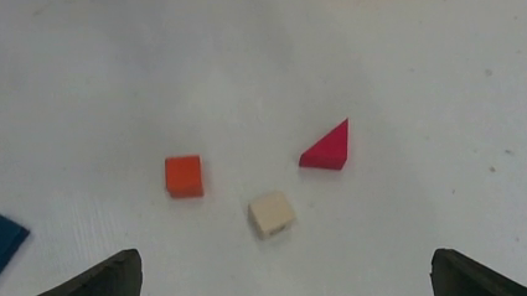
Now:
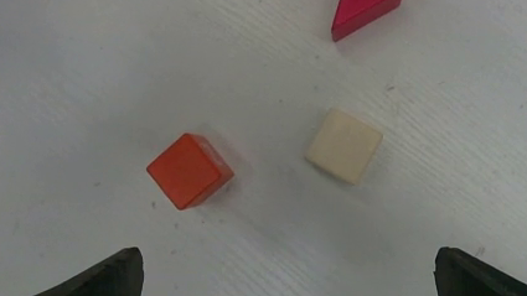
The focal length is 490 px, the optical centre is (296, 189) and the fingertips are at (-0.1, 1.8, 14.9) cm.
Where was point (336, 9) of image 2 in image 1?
[309, 148]
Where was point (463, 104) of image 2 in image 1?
[343, 236]
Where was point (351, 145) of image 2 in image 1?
[275, 212]
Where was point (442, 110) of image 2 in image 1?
[330, 233]
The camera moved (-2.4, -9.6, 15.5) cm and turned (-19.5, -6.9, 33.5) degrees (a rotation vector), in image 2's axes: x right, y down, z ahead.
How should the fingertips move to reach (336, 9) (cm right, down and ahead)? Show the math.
Match in image 1: (309, 148)
Lens distortion: small
Corrected for the turn = (309, 148) rotated by (19.5, 6.9, -33.5) degrees = (291, -41)
Parallax in y = -41 - 9 = -50 px
Pixels from centre = -41 - 189 = -230 px
Depth = (focal length * move down - pixels from centre * move ahead) / parallax = (490 * (-9.6) - (-230) * 15.5) / (-50) = (-4704 - (-3565)) / (-50) = -1139 / (-50) = 22.8 cm
Right of the camera = (x - centre x) * depth / focal length = (336 - 296) * 22.8 / 490 = 1.9 cm
Down from the camera = (y - centre y) * depth / focal length = (9 - 189) * 22.8 / 490 = -8.4 cm
Offset = (right, down, depth) - fingertips = (1.9, -8.4, 22.8) - (-0.1, 1.8, 14.9) = (2.0, -10.2, 7.9) cm
Between the fingers? no
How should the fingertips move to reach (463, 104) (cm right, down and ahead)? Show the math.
Match in image 1: (343, 236)
Lens distortion: small
Corrected for the turn = (343, 236) rotated by (19.5, 6.9, -33.5) degrees = (373, 21)
Parallax in x = 373 - 463 = -90 px
Pixels from centre = 373 - 296 = 77 px
Depth = (focal length * move right - pixels from centre * move ahead) / parallax = (490 * (-2.4) - 77 * 15.5) / (-90) = (-1176 - 1193.5) / (-90) = -2369.5 / (-90) = 26.3 cm
Right of the camera = (x - centre x) * depth / focal length = (463 - 296) * 26.3 / 490 = 9.0 cm
Down from the camera = (y - centre y) * depth / focal length = (104 - 189) * 26.3 / 490 = -4.6 cm
Offset = (right, down, depth) - fingertips = (9.0, -4.6, 26.3) - (-0.1, 1.8, 14.9) = (9.1, -6.4, 11.4) cm
Between the fingers? no
